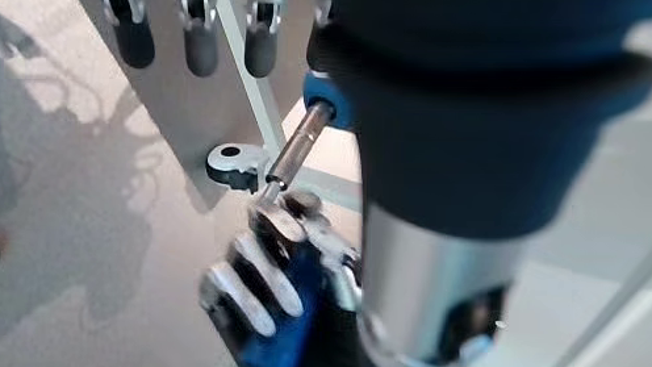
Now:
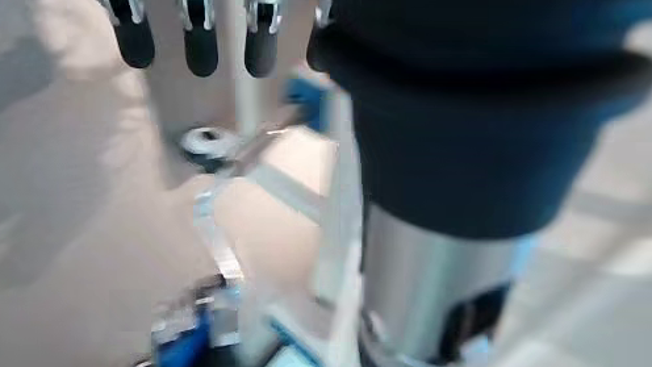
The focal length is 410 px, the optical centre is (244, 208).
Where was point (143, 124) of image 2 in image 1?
[163, 157]
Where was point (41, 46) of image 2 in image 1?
[49, 111]
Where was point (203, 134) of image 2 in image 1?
[224, 151]
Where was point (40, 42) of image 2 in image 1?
[47, 108]
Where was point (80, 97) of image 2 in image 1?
[97, 148]
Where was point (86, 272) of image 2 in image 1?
[147, 313]
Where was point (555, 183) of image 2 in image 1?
on the gripper
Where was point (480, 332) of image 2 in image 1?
on the gripper
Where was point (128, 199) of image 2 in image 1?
[168, 232]
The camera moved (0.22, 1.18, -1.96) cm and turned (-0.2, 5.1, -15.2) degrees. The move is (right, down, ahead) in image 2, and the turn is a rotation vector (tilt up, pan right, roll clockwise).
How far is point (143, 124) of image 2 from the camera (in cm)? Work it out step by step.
Same point in image 1: (163, 157)
Lens distortion: small
Corrected for the turn = (163, 157) rotated by (0.2, -5.1, 15.2) degrees = (142, 130)
Shift in y = 130 - 124 = 6 px, too small to triangulate
Estimated depth ≈ 77.6 cm
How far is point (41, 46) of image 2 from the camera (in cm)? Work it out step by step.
Same point in image 1: (49, 111)
Lens distortion: small
Corrected for the turn = (49, 111) rotated by (0.2, -5.1, 15.2) degrees = (37, 50)
Shift in x = 37 - 41 = -4 px, too small to triangulate
Estimated depth ≈ 58.8 cm
